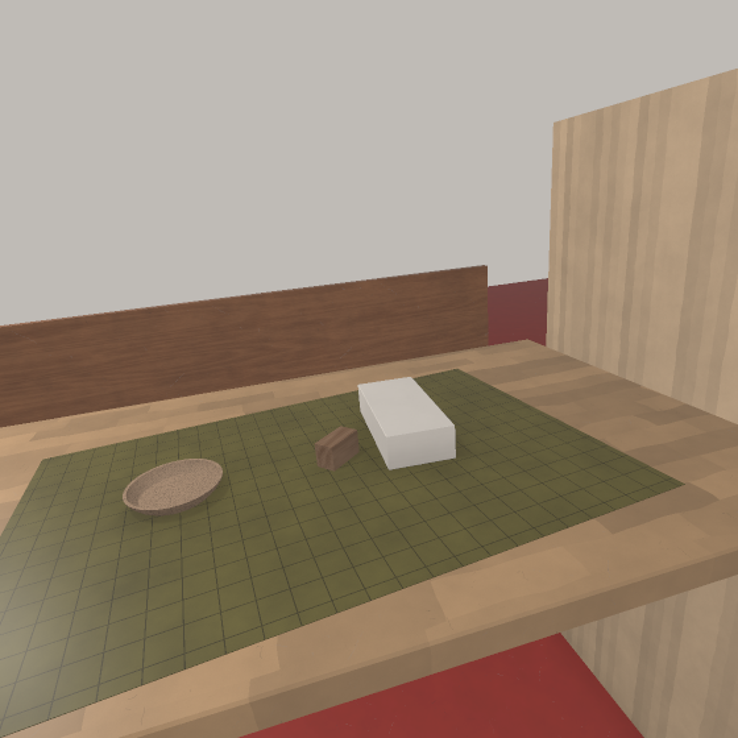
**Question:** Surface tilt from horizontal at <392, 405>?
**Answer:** 0 degrees

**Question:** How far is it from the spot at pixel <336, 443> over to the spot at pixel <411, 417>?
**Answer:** 9.3cm

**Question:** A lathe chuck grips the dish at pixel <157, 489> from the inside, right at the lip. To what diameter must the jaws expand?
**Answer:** 9.5cm

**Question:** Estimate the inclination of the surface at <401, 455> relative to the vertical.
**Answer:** 0 degrees

